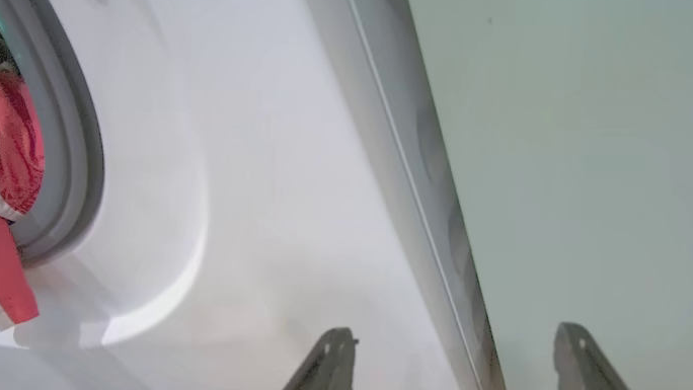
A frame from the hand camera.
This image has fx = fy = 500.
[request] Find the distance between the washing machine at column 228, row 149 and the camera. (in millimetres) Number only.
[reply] 270
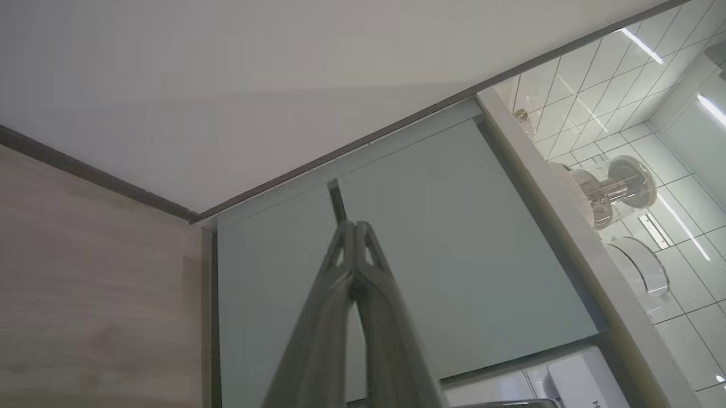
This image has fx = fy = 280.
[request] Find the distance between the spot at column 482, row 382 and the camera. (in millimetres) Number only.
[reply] 454
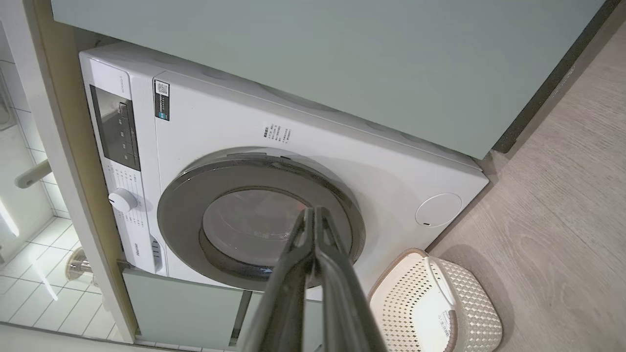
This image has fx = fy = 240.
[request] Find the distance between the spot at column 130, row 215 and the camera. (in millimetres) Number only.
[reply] 579
